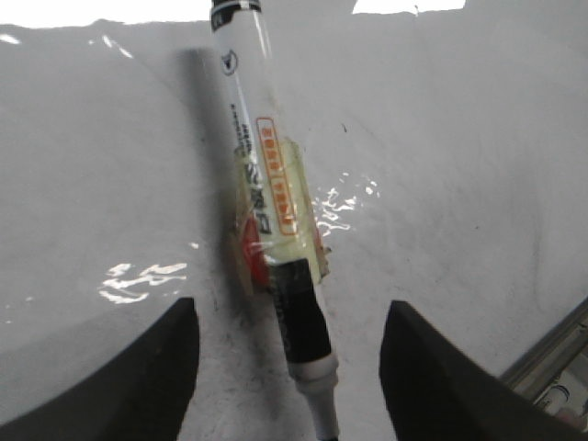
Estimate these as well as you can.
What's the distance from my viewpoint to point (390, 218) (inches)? Roughly 7 inches
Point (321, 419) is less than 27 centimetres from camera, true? Yes
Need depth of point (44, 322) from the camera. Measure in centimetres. Roughly 11 centimetres
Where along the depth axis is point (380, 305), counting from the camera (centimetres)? Roughly 17 centimetres
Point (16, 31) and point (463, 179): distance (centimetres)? Roughly 18 centimetres
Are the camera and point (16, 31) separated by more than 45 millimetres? Yes
